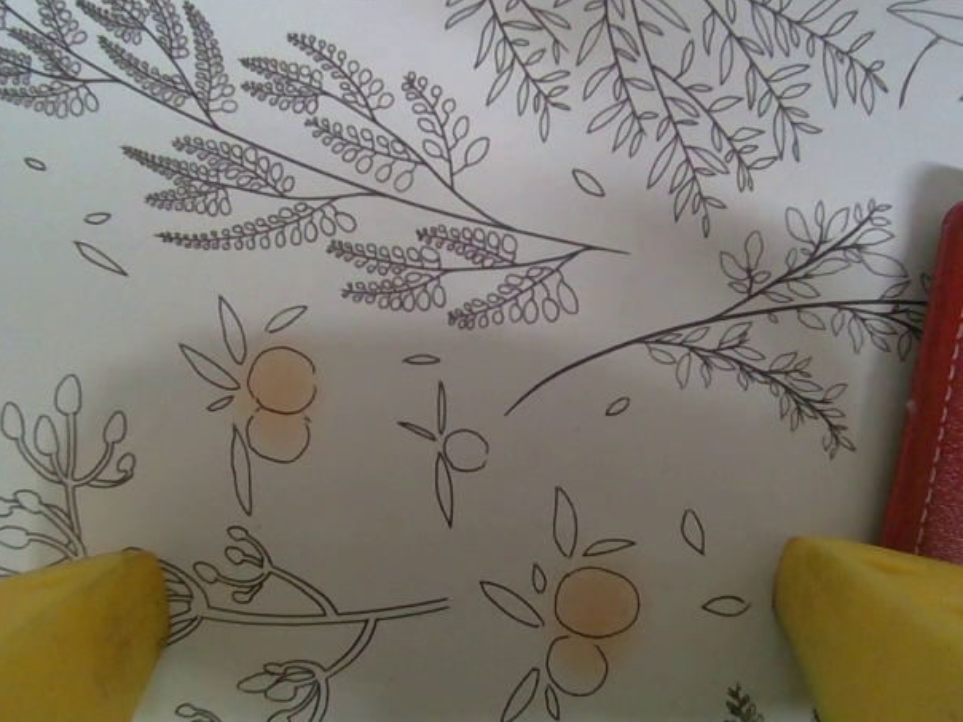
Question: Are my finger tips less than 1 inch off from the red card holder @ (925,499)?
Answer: No.

